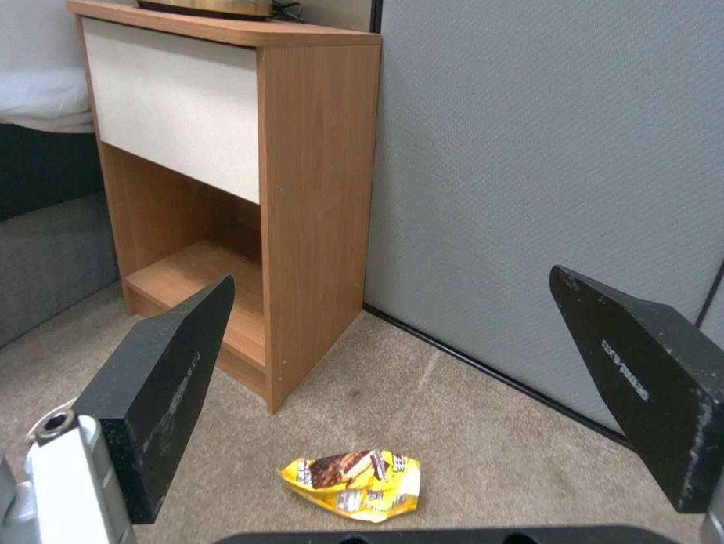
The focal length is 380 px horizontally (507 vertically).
As far as I can tell, the yellow wrapper seen at (354,482) is 19.9 inches from the camera.
The yellow wrapper seen at (354,482) and pixel (300,399) sit about 6.9 inches from each other.
Between pixel (336,358) and pixel (236,459), the one more in the foreground is pixel (236,459).
Looking at pixel (508,324) and pixel (25,62), the one further back is pixel (508,324).
